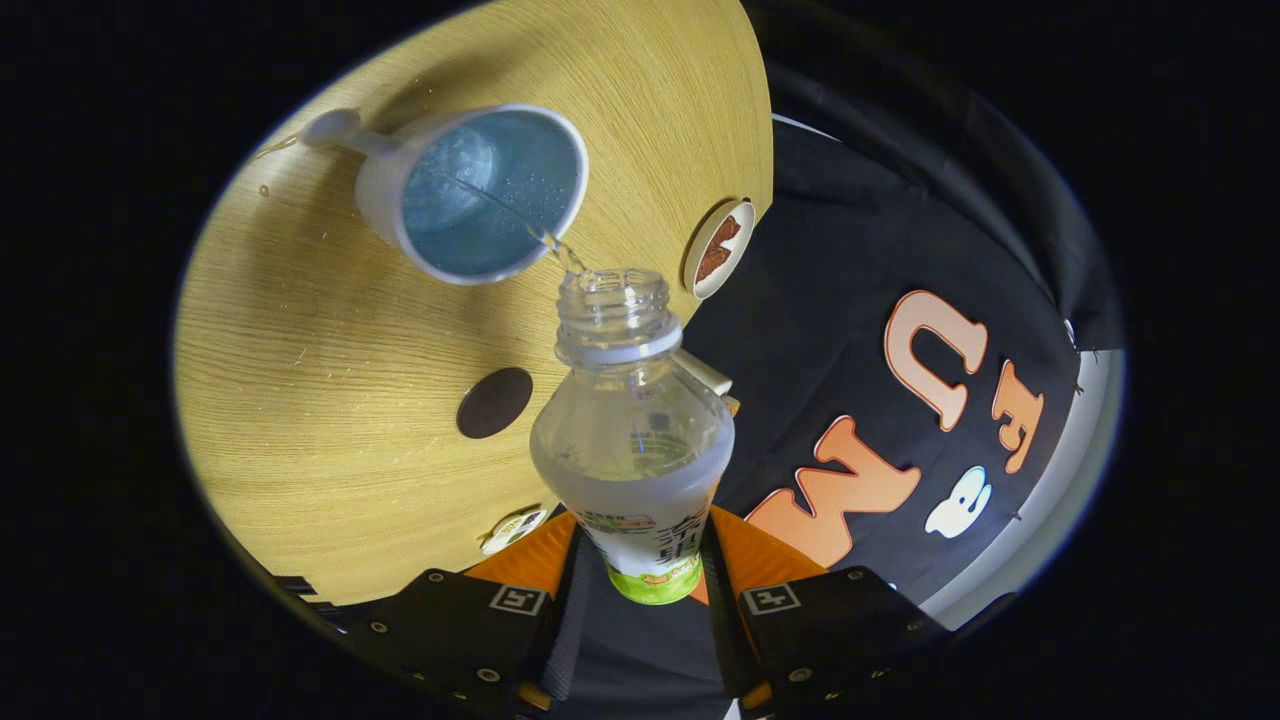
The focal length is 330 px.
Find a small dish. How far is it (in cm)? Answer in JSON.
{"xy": [720, 250], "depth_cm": 54.2}
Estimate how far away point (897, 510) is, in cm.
51.2
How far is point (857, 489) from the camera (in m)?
0.55
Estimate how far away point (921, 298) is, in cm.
55.2
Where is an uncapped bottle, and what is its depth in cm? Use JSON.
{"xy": [632, 440], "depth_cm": 7.9}
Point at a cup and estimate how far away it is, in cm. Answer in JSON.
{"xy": [470, 195], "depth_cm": 14.8}
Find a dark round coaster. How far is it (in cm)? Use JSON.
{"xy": [494, 402], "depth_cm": 36.1}
